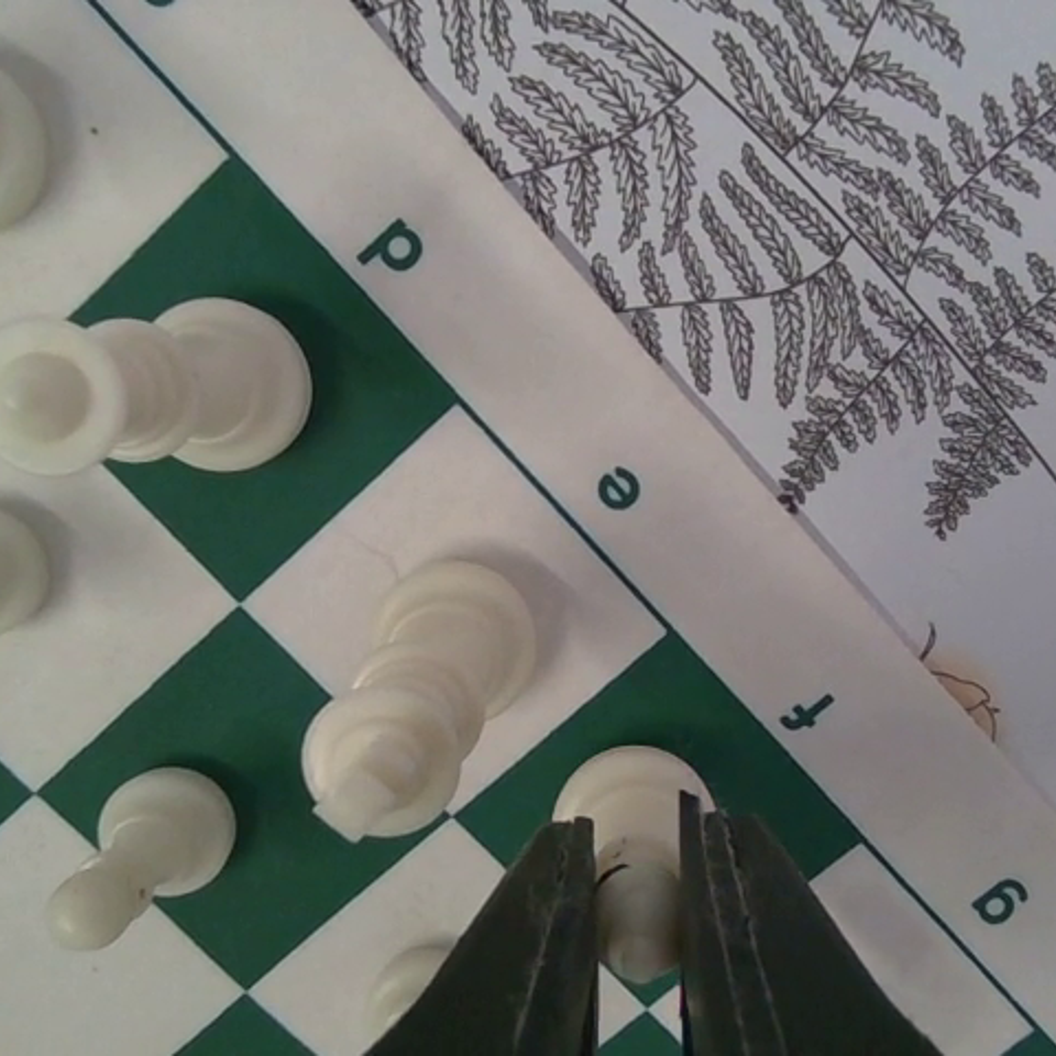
Question: How long would the white pawn at 168,819 be if I held it up to a ruler in cm? Digits only.
Answer: 2.3

